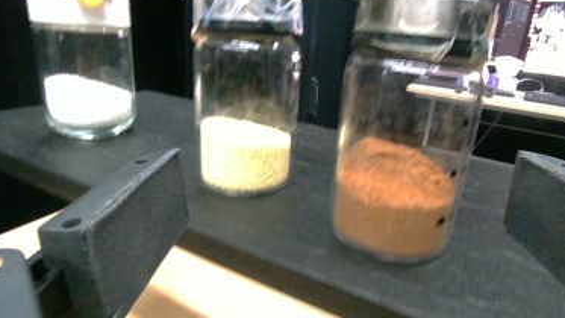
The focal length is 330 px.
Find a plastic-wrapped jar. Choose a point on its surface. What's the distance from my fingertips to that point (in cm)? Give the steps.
Where the fingertips would meet: at (340, 155), depth ≈ 11.2 cm
Plastic-wrapped jar: at (247, 29), depth ≈ 15.7 cm
Forward = object depth - fingertip depth = 15.7 - 11.2 = 4.5 cm
Right of the fingertips ≈ -4.1 cm
Down from the fingertips ≈ -5.8 cm
Total distance = sqrt(forward^2 + right^2 + down^2) = sqrt(4.5^2 + (-4.1)^2 + (-5.8)^2) = 8.4 cm
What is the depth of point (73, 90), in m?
0.229
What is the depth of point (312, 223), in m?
0.165
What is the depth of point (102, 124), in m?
0.244
